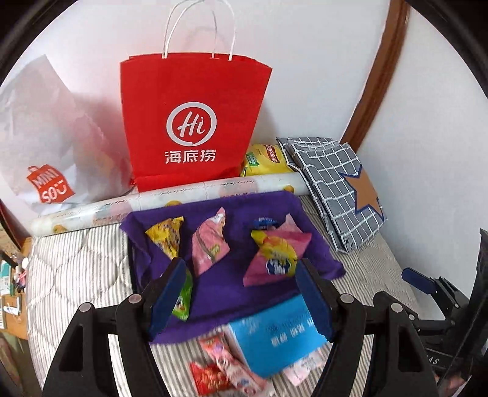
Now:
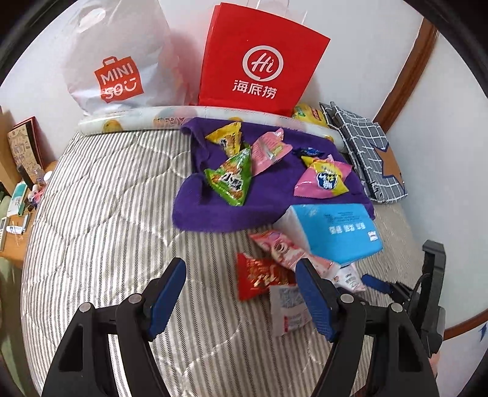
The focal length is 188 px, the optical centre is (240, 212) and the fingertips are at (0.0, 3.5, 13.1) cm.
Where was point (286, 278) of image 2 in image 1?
[231, 385]
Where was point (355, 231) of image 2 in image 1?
[304, 331]
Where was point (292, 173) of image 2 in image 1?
[242, 255]
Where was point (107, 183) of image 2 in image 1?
[72, 297]
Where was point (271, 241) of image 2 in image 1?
[215, 354]
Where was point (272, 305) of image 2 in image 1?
out of view
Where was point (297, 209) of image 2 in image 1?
[236, 329]
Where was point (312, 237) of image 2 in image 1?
[250, 355]
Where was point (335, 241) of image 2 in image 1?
[278, 351]
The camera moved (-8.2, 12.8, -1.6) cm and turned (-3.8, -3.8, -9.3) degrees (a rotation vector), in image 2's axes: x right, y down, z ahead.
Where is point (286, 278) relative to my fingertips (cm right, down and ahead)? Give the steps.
Same point in image 1: (231, 385)
Lens distortion: too large to triangulate
Estimated depth ≈ 19.8 cm
Right of the camera ≈ 5.1 cm
Down from the camera ≈ 7.5 cm
From the fingertips = (right, down, depth) − fingertips = (5.1, 7.5, 19.8) − (0.0, 3.5, 13.1) = (5.1, 4.0, 6.7) cm
Between the fingers? no
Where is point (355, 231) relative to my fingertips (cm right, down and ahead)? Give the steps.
Same point in image 1: (304, 331)
Lens distortion: too large to triangulate
Estimated depth ≈ 22.0 cm
Right of the camera ≈ 15.6 cm
Down from the camera ≈ 2.7 cm
From the fingertips = (right, down, depth) − fingertips = (15.6, 2.7, 22.0) − (0.0, 3.5, 13.1) = (15.6, -0.8, 8.9) cm
Between the fingers? no
